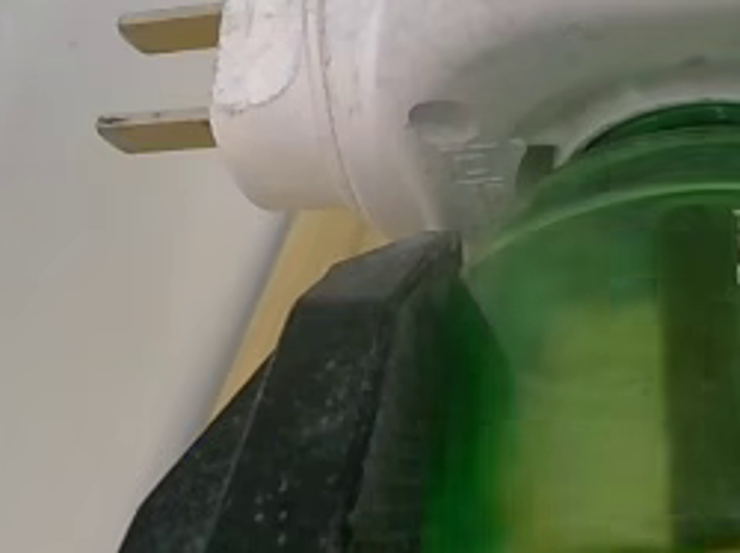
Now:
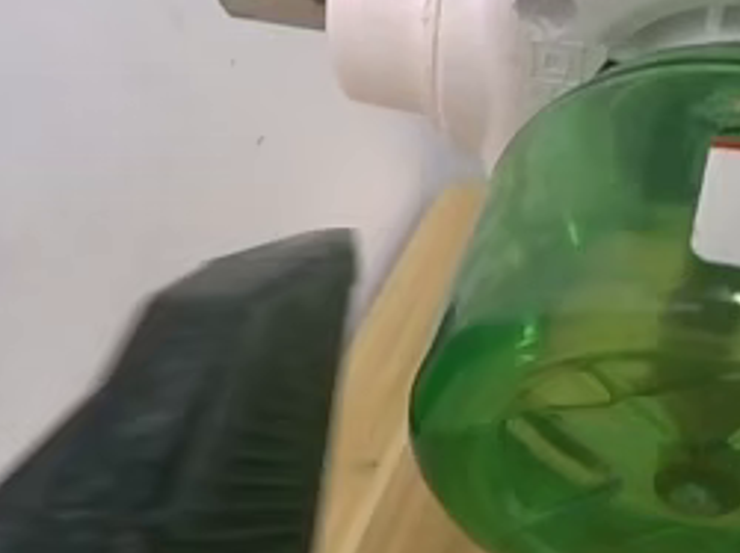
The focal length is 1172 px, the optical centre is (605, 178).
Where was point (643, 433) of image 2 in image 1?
moved
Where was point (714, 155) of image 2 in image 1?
moved
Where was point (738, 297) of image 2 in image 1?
moved
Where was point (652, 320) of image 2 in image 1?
moved
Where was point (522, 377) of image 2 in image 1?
moved
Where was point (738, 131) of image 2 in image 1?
moved
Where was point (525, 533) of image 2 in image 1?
moved
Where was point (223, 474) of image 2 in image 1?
on the gripper
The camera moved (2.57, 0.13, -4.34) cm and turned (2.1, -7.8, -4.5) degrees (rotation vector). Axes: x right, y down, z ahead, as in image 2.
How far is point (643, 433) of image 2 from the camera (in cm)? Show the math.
Match in image 1: it moved, so can't triangulate
Depth ≈ 8.9 cm
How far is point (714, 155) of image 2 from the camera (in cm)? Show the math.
Match in image 1: it moved, so can't triangulate
Depth ≈ 8.8 cm
